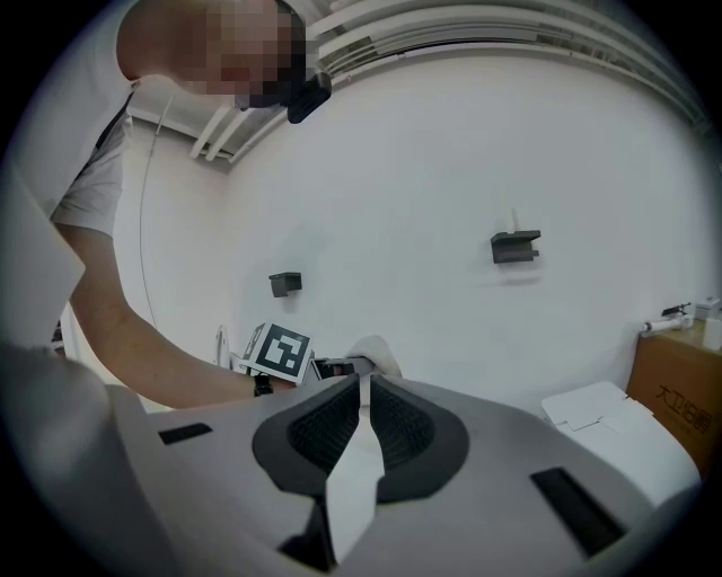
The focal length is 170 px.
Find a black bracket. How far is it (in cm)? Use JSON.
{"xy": [287, 281], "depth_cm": 96.4}
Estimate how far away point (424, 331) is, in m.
0.722
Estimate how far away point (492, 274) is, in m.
0.597
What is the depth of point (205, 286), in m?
1.414
